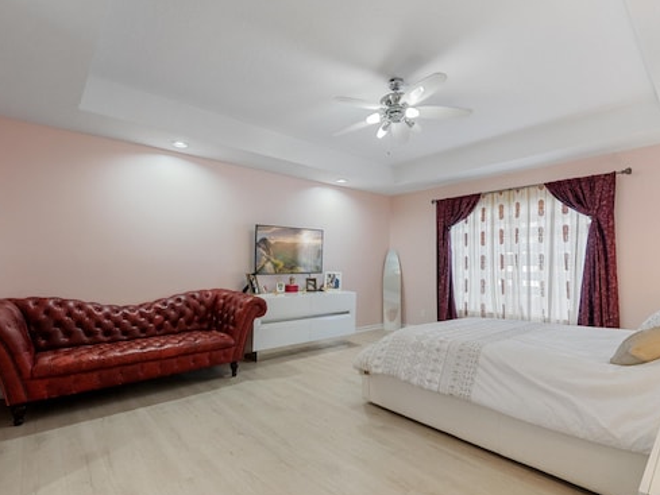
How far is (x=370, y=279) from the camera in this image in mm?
6153

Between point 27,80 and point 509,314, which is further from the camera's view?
point 509,314

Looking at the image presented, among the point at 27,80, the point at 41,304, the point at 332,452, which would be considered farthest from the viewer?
the point at 41,304

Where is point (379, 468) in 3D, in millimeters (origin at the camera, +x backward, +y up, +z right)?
(-1957, -1283, 288)

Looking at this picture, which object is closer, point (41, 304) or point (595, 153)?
point (41, 304)

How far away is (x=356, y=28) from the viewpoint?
2376 mm

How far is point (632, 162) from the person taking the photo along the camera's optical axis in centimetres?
393

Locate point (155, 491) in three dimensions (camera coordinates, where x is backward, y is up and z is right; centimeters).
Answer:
(-175, -127, -90)

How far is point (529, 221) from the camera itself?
15.2ft

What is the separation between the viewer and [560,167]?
4466 mm

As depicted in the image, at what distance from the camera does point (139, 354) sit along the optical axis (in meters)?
2.93

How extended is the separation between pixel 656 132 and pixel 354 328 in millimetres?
4044

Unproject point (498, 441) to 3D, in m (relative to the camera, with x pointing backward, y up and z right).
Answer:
(-2.07, -1.19, 1.03)

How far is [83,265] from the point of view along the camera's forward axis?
11.2ft

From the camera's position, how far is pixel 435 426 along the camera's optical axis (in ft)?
7.87

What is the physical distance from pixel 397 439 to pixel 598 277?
329 centimetres

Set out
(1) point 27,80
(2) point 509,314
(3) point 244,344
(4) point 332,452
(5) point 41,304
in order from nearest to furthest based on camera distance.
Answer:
(4) point 332,452 → (1) point 27,80 → (5) point 41,304 → (3) point 244,344 → (2) point 509,314

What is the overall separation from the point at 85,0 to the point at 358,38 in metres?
1.59

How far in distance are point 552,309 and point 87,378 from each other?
16.5 feet

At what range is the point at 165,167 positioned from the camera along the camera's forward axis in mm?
3978

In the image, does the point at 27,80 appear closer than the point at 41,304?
Yes

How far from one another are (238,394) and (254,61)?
2.81 m

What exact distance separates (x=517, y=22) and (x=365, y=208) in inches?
155
